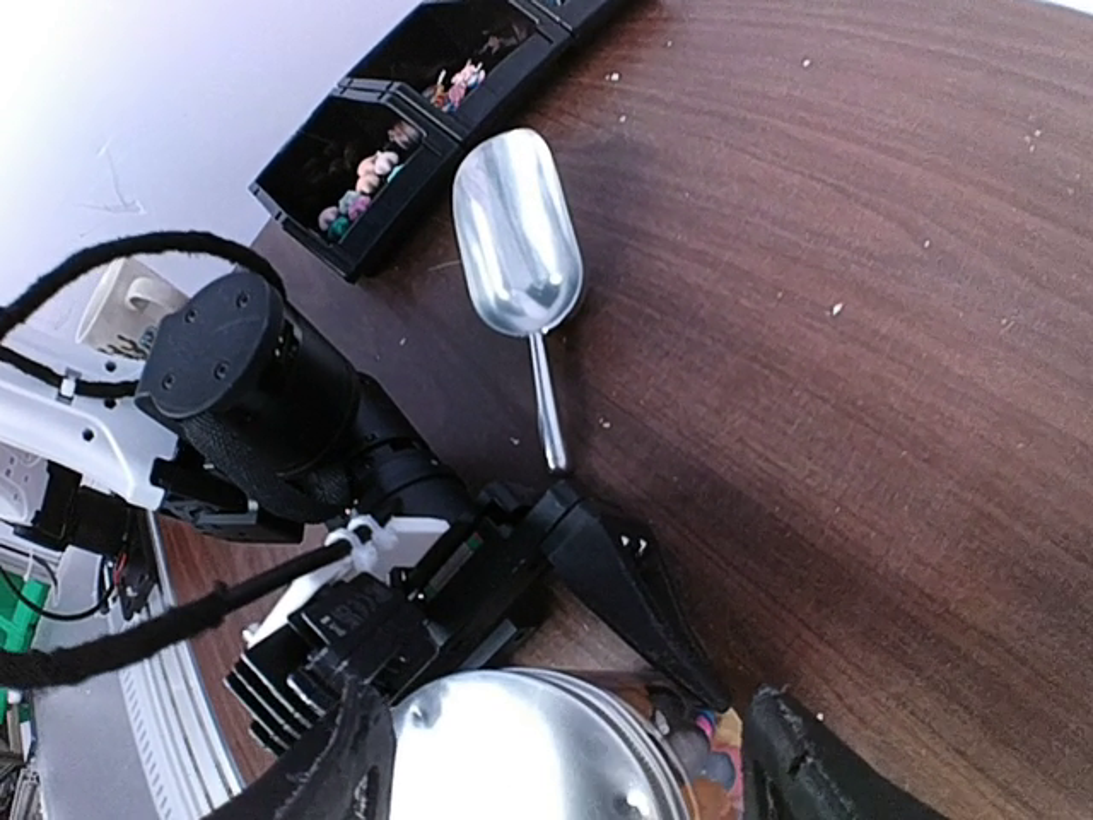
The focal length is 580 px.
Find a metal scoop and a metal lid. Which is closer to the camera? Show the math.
Metal scoop: at (514, 226), depth: about 27.7 cm
Metal lid: at (496, 743), depth: about 11.4 cm
Comparison: 11.4 < 27.7
Answer: metal lid
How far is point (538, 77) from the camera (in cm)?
37.6
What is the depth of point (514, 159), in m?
0.281
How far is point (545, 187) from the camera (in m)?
0.269
